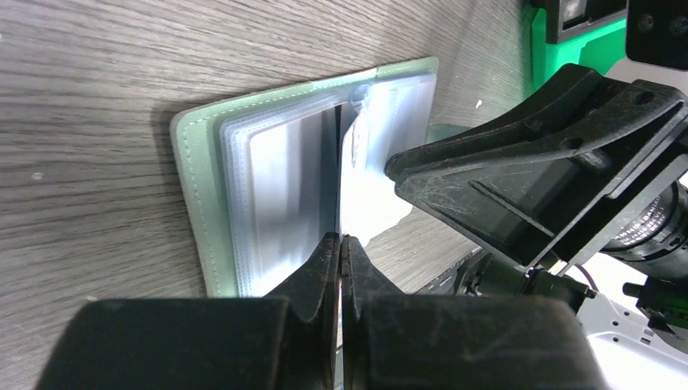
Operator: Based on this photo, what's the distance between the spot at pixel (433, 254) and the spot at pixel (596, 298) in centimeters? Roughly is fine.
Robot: 24 centimeters
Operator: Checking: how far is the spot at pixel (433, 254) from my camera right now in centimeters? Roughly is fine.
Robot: 36 centimeters
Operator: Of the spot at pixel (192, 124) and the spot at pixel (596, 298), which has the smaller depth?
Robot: the spot at pixel (192, 124)
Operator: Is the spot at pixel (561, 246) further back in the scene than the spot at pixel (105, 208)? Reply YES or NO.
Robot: YES
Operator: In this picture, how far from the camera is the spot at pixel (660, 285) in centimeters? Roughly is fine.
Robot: 23 centimeters
